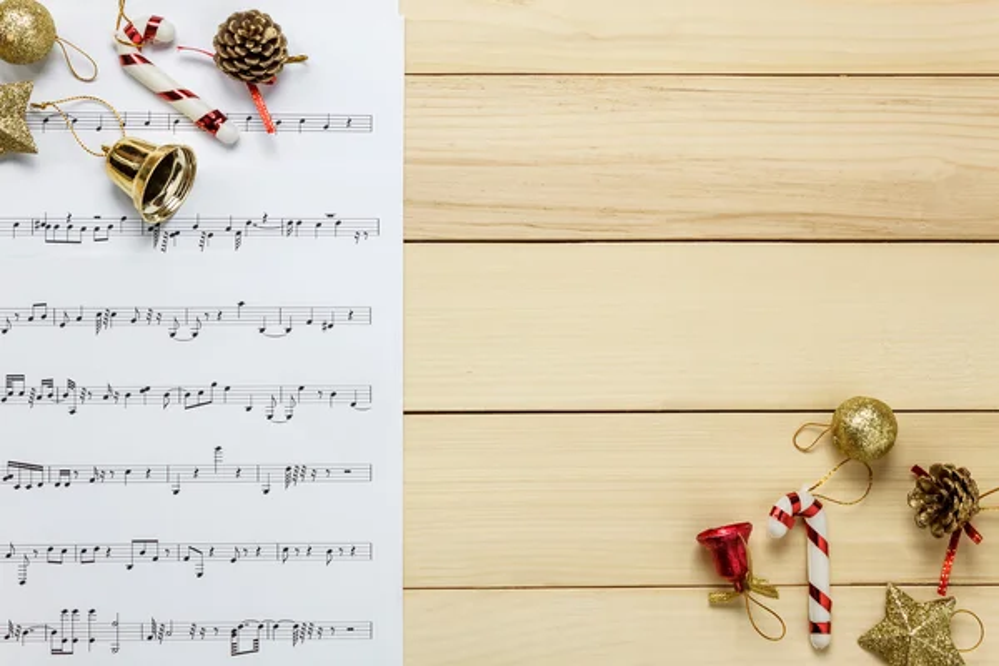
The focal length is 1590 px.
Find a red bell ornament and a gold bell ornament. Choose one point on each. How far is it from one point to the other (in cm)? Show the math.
Red bell ornament: at (738, 570), depth ≈ 67.9 cm
Gold bell ornament: at (142, 168), depth ≈ 67.0 cm
Gap across the image ≈ 30.5 cm
Depth gap = 67.9 - 67.0 = 0.9 cm
Straight-line distance = √(gap across the image² + depth gap²) = √(30.5² + 0.9²) = 30.5 cm
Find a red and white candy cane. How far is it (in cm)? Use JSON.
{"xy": [815, 556], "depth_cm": 69.2}
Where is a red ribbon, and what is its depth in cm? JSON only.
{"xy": [951, 545], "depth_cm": 69.3}
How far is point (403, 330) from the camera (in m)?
0.696
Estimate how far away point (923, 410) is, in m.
0.703
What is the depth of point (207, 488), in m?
0.690
